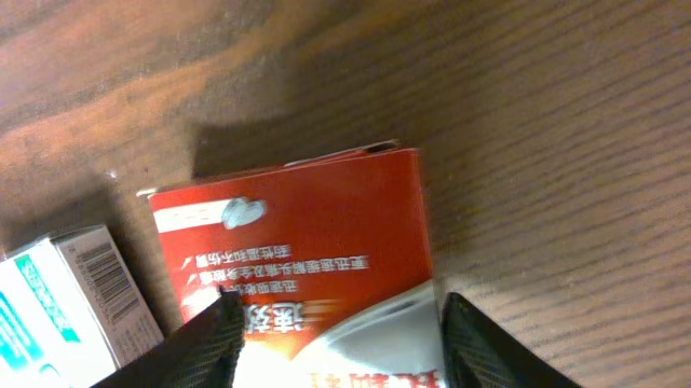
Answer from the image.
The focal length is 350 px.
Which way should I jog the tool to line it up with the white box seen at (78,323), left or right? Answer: left
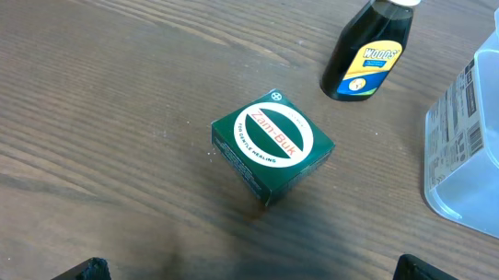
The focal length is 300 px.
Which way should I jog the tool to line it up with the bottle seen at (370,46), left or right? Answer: right
